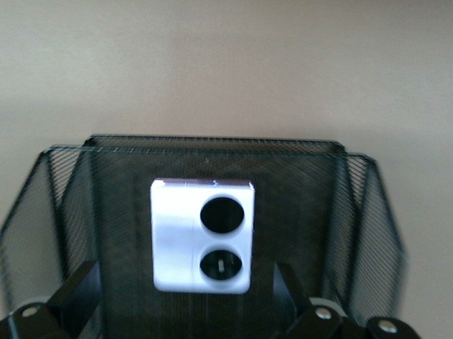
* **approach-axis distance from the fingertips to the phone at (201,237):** 5.5cm
